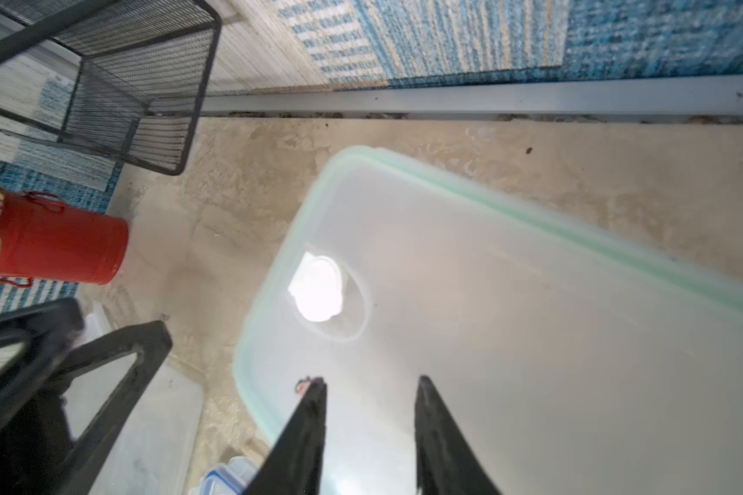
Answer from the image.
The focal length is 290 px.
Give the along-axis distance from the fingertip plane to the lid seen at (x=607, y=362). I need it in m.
0.040 m

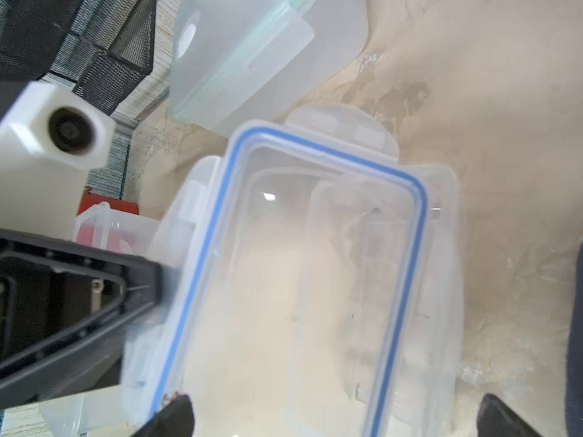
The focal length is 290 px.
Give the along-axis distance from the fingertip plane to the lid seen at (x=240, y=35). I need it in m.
0.186 m

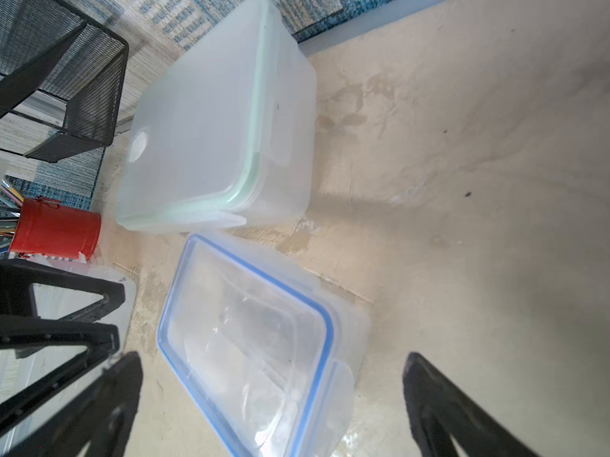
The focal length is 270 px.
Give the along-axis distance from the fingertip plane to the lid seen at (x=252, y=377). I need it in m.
0.028 m

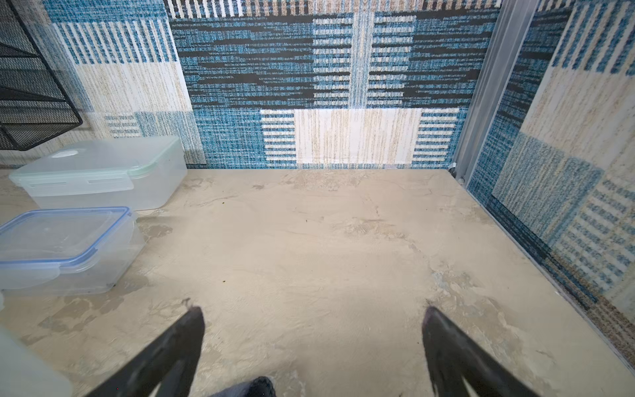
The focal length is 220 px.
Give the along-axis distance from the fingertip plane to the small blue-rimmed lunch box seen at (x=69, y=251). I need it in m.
0.110 m

